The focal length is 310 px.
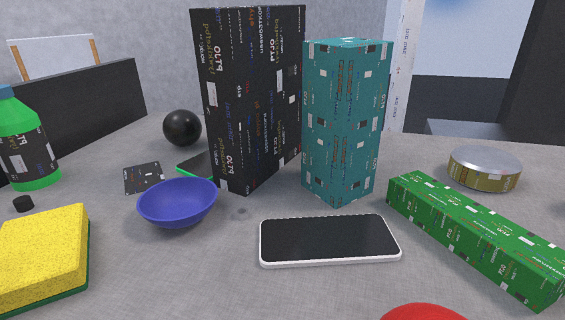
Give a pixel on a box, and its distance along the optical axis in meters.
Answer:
[482, 239], 0.276 meters

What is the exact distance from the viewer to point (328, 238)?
320mm

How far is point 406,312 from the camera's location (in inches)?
7.12

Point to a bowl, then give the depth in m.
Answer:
[178,201], 0.389 m

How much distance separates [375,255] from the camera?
298 millimetres

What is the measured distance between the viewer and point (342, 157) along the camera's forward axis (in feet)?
1.13

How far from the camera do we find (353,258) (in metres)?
0.29

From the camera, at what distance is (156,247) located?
0.32 m

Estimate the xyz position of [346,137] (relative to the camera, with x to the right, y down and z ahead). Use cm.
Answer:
(7.0, -2.4, 33.5)

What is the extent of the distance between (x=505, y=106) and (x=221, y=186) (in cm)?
217.3

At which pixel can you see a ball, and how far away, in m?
(182, 127), 0.507 m

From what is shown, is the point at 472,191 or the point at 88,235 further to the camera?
the point at 472,191

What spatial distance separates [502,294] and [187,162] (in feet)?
1.37

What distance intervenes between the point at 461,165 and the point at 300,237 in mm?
249

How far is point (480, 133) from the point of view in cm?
184.8

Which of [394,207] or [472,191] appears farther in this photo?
[472,191]

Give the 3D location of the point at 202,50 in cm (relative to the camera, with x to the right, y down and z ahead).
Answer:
(-8.9, -12.1, 33.8)

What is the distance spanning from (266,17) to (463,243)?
318 mm

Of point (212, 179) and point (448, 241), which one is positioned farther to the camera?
point (212, 179)

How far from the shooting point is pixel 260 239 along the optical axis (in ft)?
1.06
